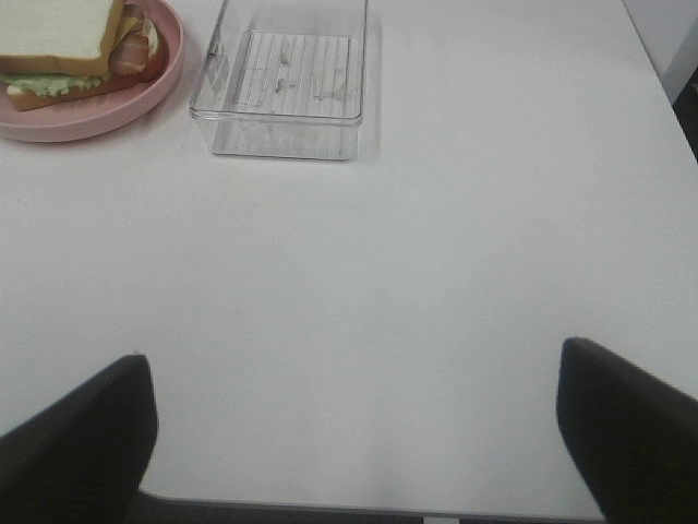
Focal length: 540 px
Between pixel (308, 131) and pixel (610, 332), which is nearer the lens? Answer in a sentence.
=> Of pixel (610, 332) and pixel (308, 131), the lower depth value goes to pixel (610, 332).
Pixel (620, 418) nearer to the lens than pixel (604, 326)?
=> Yes.
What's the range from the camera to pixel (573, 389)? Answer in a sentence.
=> The range from the camera to pixel (573, 389) is 4.5 in.
